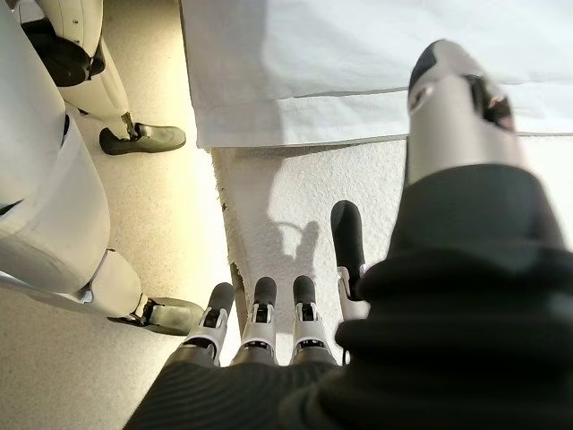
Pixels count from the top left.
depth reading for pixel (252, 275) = 33 centimetres.
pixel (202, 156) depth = 62 centimetres.
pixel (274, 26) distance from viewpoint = 29 centimetres.
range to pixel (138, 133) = 60 centimetres.
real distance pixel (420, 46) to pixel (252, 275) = 29 centimetres.
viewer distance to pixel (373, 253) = 26 centimetres.
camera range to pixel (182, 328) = 51 centimetres.
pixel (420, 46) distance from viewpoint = 26 centimetres.
